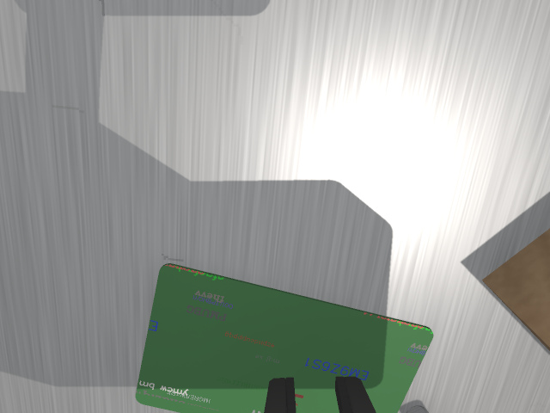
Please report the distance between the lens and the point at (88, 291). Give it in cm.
11.5
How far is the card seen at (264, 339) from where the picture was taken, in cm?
11.9
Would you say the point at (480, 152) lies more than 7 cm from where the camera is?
Yes
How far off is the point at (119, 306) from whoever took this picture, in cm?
11.7
